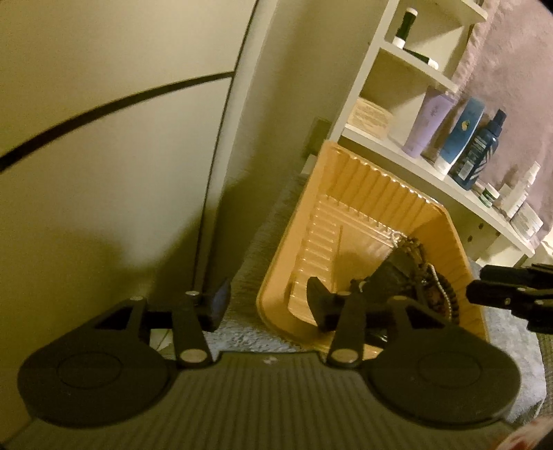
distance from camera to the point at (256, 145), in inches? 17.6 in
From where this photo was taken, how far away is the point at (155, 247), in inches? 14.0 in
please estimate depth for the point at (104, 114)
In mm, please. 157 mm
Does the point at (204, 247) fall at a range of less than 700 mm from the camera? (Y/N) Y
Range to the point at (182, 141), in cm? 29.4 cm
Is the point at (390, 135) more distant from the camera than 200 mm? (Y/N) Y
